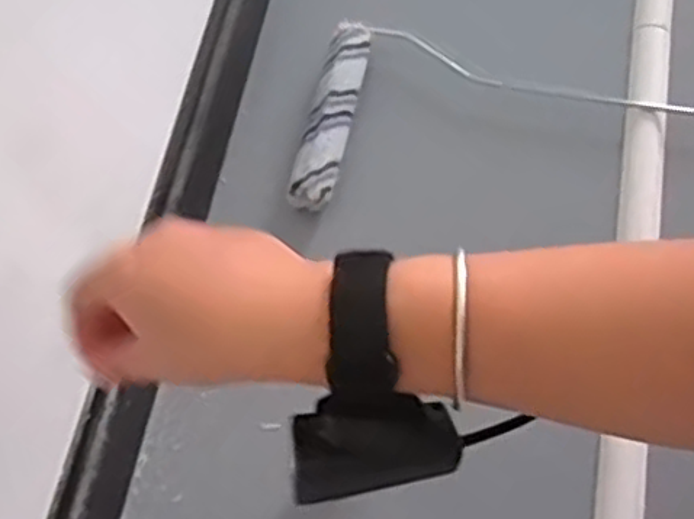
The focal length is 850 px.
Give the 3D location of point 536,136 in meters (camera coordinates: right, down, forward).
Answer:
(0.161, -0.104, 0.697)

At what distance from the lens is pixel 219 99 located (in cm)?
67.2

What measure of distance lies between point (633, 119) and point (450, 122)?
0.500 ft

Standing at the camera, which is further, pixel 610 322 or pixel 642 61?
pixel 642 61

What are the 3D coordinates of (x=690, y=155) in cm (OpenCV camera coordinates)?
(26.8, -8.1, 63.1)

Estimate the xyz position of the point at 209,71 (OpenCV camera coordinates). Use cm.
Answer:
(-10.5, -14.8, 66.3)

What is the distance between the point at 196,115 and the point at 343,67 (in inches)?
4.89

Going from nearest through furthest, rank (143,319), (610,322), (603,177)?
1. (610,322)
2. (143,319)
3. (603,177)

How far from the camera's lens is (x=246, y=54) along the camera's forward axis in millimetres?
712

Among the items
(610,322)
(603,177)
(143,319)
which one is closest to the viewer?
(610,322)

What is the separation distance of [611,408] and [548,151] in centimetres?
39.8

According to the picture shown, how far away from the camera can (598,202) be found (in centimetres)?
71.8

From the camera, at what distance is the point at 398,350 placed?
13.35 inches

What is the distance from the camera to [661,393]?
324 millimetres

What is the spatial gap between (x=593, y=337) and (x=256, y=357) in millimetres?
134

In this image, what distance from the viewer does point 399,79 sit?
2.306ft

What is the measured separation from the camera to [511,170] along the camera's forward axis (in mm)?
726

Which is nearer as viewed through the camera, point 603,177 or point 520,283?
point 520,283

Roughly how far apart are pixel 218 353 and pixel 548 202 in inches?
17.64

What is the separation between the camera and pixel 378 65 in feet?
2.32

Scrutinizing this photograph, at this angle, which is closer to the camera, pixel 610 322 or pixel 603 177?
pixel 610 322

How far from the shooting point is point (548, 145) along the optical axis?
0.70m
